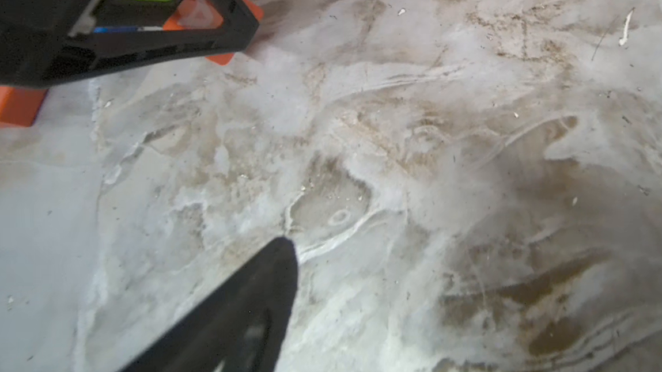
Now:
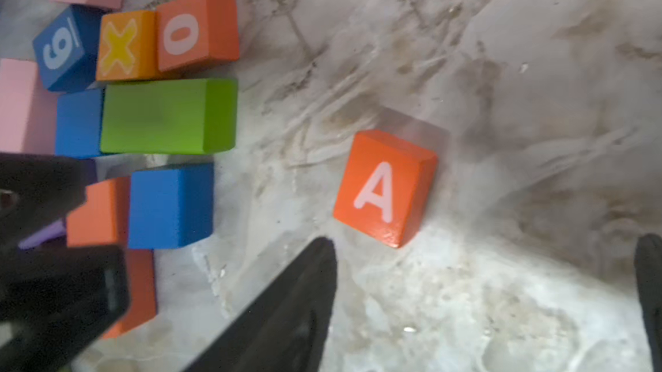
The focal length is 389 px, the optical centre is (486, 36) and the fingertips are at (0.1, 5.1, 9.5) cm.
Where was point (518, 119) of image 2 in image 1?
[385, 43]
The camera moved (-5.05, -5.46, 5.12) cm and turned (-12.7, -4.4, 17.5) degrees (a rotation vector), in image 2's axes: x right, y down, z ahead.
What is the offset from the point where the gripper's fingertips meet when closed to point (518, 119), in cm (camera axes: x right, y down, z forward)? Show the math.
In image 1: (385, 43)
Lens distortion: small
Corrected for the turn = (385, 43) rotated by (12.7, 4.4, -17.5) degrees = (409, -17)
Shift in y = -17 - 119 = -136 px
Pixels from centre = -17 - 36 = -53 px
Depth = (focal length × move down - pixels from centre × move ahead) / shift = (389 × (-5.46) - (-53) × 5.12) / (-136) = (-2123.94 - (-271.36)) / (-136) = -1852.58 / (-136) = 13.6 cm
Right of the camera ≈ 1.1 cm
Down from the camera ≈ 2.7 cm
From the fingertips = (right, down, depth) - fingertips = (1.1, 2.7, 13.6) - (0.1, 5.1, 9.5) = (1.0, -2.4, 4.1) cm
Is that point where the fingertips would close? no
